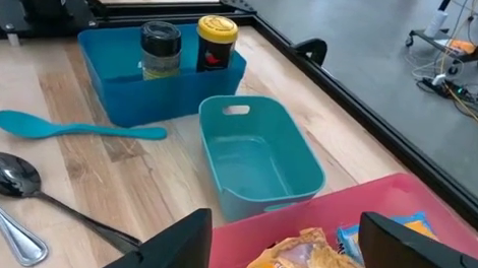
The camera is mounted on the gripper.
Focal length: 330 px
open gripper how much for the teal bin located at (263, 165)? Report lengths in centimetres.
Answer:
11.3 centimeters
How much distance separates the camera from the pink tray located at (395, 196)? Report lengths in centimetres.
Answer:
35.1 centimeters
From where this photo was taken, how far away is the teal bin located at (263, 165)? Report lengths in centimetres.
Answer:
40.2 centimeters
